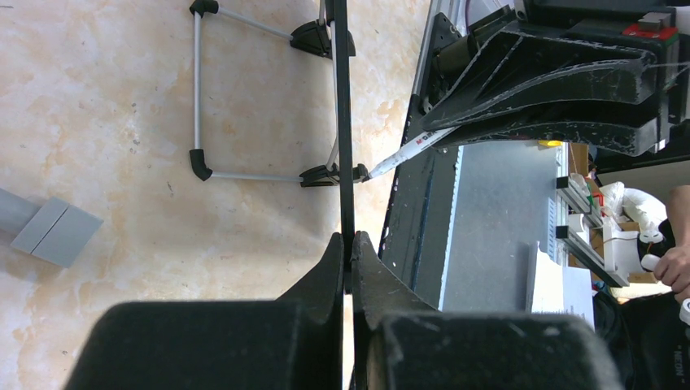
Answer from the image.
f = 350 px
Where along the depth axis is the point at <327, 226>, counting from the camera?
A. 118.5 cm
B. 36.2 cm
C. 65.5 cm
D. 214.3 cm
B. 36.2 cm

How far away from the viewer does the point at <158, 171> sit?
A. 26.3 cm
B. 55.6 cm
A. 26.3 cm

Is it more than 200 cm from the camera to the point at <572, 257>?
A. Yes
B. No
B. No

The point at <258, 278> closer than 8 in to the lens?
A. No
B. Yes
A. No

